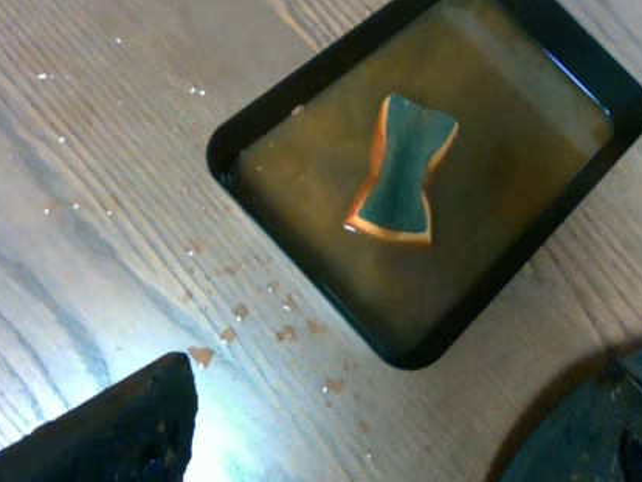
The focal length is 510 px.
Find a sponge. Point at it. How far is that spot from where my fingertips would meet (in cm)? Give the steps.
Where the fingertips would meet: at (391, 382), depth ≈ 9.5 cm
Sponge: at (402, 177), depth ≈ 32.1 cm
Forward = object depth − fingertip depth = 32.1 − 9.5 = 22.6 cm
Right of the fingertips ≈ 0.5 cm
Down from the fingertips ≈ -5.1 cm
Straight-line distance = √(forward² + right² + down²) = √(22.6² + 0.5² + (-5.1)²) = 23.2 cm
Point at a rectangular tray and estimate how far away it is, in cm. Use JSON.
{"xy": [230, 157], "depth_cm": 32.5}
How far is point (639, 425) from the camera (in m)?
0.079
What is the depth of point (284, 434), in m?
0.299
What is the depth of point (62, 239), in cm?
30.4
